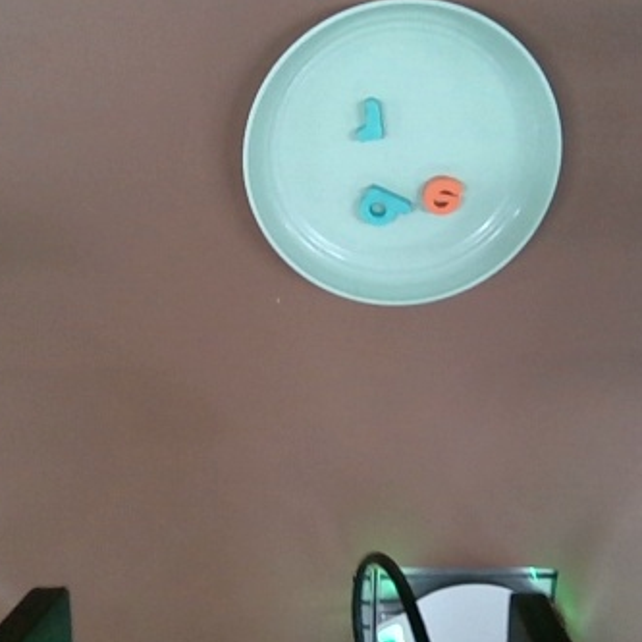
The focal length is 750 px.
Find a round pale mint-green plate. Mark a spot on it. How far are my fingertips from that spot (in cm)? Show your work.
Where the fingertips would meet: pixel (297, 610), depth ~ 16.4 cm
Round pale mint-green plate: pixel (463, 93), depth ~ 46.1 cm
Ahead = object depth - fingertip depth = 46.1 - 16.4 = 29.7 cm
Right of the fingertips ~ 8.3 cm
Down from the fingertips ~ -21.1 cm
Total distance = sqrt(ahead**2 + right**2 + down**2) = sqrt(29.7**2 + 8.3**2 + (-21.1)**2) = 37.4 cm
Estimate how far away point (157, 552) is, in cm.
70.0
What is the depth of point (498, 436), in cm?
61.8
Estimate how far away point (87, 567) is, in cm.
71.3
